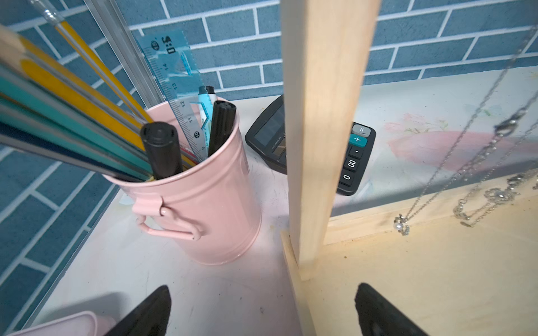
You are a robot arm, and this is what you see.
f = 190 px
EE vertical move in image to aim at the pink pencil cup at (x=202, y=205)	Up
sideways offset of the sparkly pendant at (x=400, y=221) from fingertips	Right 0.123 m
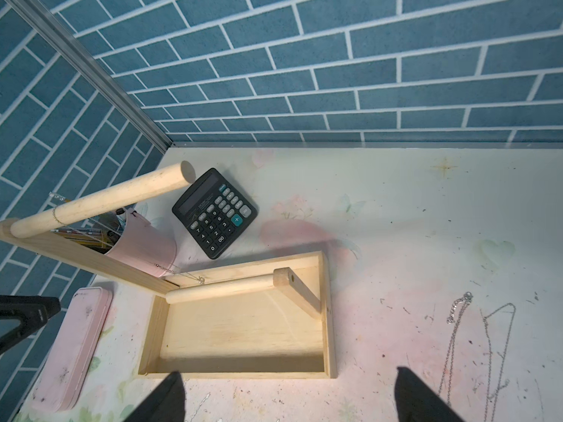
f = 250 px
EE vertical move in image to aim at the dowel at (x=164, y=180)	Up
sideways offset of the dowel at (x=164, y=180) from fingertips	Left 0.094 m
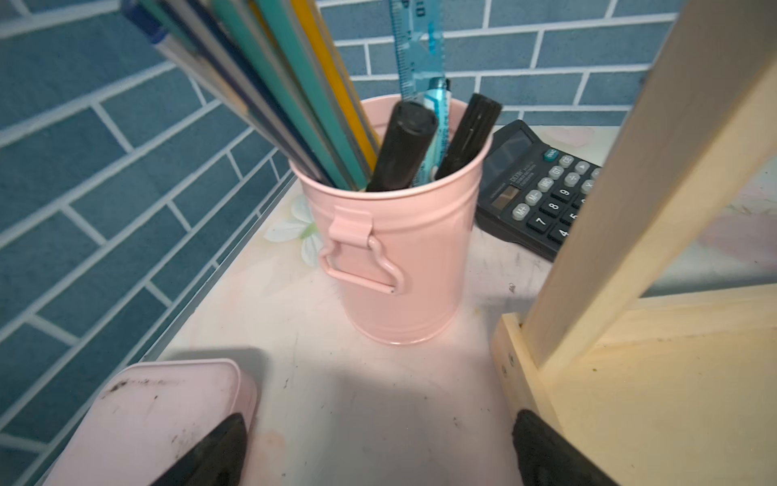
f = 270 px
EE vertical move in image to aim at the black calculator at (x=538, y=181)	Up
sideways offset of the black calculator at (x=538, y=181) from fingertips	Right 0.139 m
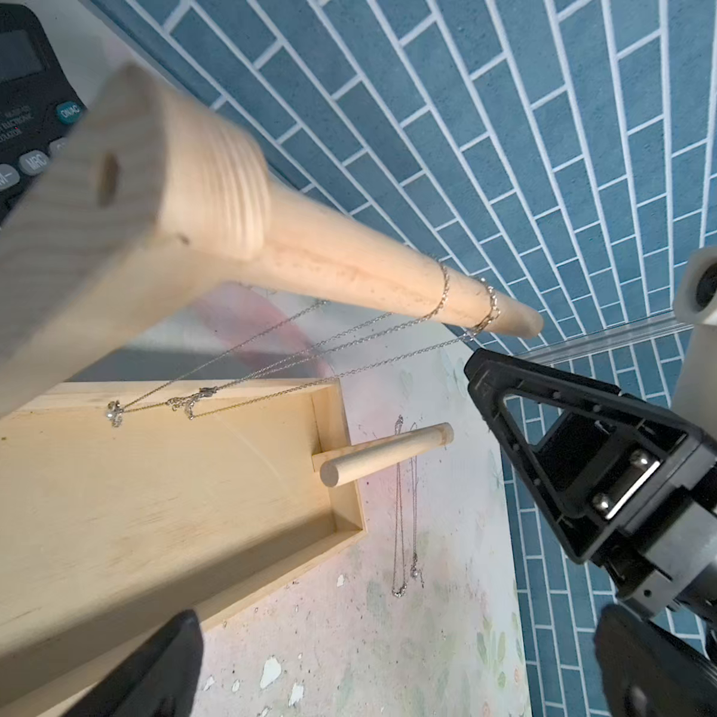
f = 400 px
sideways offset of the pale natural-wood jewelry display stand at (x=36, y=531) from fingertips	Left 0.197 m
